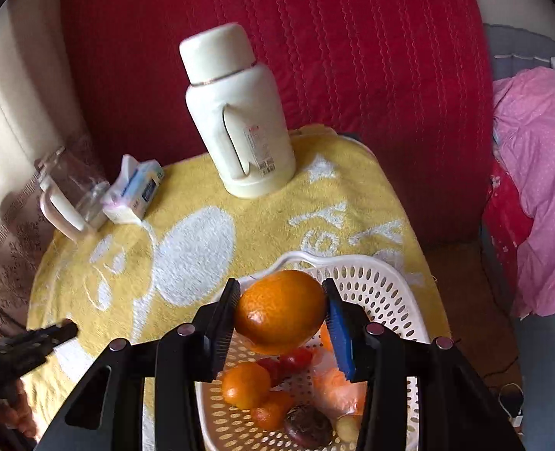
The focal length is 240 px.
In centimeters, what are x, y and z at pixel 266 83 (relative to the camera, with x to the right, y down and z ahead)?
(-1.3, -17.3, 25.1)

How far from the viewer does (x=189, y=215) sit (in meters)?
0.361

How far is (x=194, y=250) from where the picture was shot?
309 mm

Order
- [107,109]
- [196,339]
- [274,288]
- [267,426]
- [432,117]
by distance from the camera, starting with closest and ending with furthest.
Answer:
1. [196,339]
2. [274,288]
3. [267,426]
4. [432,117]
5. [107,109]

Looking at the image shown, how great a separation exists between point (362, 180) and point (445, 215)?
0.812 meters

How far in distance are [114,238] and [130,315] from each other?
0.184 meters

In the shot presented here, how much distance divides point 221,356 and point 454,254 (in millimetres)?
1181

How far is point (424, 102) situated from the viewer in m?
0.615

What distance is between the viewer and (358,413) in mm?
118

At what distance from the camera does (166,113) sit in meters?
0.761

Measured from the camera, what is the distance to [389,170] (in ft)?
2.578

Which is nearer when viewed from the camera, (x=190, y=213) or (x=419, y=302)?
(x=419, y=302)

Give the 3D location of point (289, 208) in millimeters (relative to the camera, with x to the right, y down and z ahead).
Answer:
(17, -23, 320)

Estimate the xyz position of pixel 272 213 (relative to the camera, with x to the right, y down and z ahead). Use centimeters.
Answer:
(-0.6, -1.5, 31.7)

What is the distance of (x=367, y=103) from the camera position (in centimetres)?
66.7

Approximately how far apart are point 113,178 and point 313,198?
43.62 inches

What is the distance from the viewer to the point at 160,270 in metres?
0.301

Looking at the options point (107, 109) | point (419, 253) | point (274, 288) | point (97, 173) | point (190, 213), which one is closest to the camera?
point (274, 288)

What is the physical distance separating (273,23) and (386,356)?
33.10 inches

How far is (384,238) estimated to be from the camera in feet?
0.864

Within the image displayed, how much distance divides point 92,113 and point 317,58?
0.987 meters

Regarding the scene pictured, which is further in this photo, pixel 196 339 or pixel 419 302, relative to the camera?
pixel 419 302

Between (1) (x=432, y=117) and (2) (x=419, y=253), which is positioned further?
(1) (x=432, y=117)
